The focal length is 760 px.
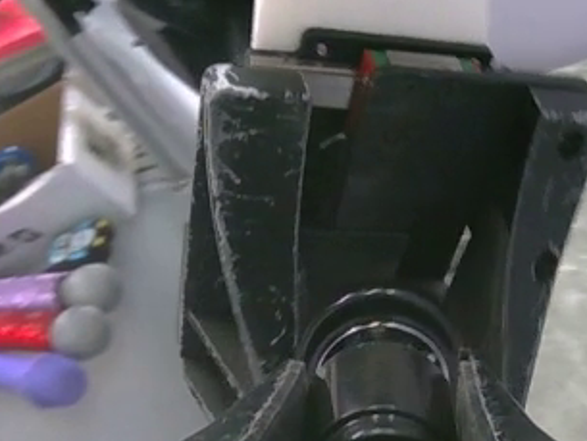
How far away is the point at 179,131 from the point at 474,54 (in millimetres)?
606

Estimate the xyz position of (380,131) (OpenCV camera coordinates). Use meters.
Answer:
(0.021, -0.021, 0.183)

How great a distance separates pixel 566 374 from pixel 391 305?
380mm

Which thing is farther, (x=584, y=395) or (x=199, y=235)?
(x=584, y=395)

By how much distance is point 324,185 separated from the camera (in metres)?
0.20

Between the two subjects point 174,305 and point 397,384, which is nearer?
point 397,384

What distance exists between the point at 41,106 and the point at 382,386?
82.2 centimetres

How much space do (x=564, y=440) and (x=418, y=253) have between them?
1.036 feet

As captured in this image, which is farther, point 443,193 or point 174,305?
point 174,305

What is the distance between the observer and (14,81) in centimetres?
131.6

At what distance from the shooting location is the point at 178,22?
0.26 metres

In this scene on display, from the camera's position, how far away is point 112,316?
0.76 meters

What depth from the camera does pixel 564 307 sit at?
52.8 centimetres

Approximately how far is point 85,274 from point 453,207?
0.60 m

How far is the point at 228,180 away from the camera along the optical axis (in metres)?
0.17

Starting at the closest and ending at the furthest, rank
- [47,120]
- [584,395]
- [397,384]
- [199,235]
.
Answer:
[397,384] < [199,235] < [584,395] < [47,120]

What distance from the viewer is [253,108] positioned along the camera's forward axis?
16.0 centimetres

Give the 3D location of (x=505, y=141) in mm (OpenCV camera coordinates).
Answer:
(54, -20, 190)

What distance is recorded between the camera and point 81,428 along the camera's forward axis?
676 millimetres

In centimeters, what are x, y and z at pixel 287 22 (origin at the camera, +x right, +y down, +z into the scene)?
(-0.1, -4.5, 18.1)

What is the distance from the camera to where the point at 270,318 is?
0.577 ft

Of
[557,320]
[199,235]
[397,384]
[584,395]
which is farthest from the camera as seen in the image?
[557,320]

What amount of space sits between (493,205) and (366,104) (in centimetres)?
4.4
